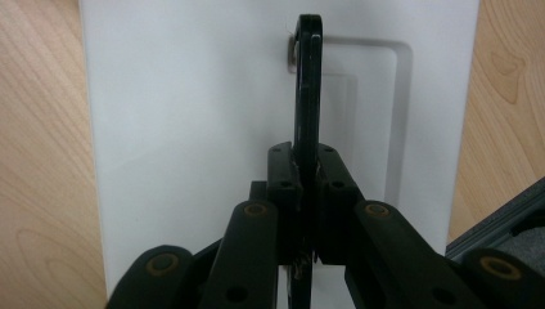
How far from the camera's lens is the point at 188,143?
0.505 feet

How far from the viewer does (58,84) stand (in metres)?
0.139

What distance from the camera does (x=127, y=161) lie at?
0.495 feet

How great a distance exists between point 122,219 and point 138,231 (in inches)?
0.42

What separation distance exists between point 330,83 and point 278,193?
0.328 ft

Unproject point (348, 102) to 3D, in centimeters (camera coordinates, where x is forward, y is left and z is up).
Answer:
(16.0, -4.4, 3.0)

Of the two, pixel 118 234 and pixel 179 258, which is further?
pixel 118 234

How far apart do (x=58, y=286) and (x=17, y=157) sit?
0.245ft

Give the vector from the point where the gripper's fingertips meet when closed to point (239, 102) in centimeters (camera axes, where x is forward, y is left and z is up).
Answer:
(4.2, 2.7, 3.5)

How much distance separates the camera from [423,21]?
148mm

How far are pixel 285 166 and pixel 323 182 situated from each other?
0.014 m

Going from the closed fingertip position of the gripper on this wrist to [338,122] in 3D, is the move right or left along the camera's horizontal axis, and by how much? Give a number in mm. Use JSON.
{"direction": "right", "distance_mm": 30}

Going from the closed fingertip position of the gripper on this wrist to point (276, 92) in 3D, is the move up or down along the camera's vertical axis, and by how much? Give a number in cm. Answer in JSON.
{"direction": "up", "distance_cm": 4.1}

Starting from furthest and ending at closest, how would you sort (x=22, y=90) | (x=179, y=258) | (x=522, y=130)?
(x=522, y=130), (x=22, y=90), (x=179, y=258)

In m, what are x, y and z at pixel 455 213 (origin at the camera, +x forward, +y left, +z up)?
(0.191, -0.126, -0.041)

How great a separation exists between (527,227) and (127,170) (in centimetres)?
128.6

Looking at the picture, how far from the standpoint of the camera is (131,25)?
5.49 inches

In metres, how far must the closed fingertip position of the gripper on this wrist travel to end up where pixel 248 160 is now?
0.053

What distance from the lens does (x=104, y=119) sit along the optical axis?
14.5cm

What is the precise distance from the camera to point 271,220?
0.070m

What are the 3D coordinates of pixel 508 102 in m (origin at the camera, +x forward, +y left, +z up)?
(0.182, -0.155, 0.034)

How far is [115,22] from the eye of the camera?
0.138 m

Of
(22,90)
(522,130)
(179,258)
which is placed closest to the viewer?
(179,258)

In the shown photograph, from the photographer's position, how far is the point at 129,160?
151mm

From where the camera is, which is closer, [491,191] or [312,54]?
[312,54]

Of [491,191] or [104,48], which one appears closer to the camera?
[104,48]

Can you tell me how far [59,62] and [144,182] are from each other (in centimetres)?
7.2
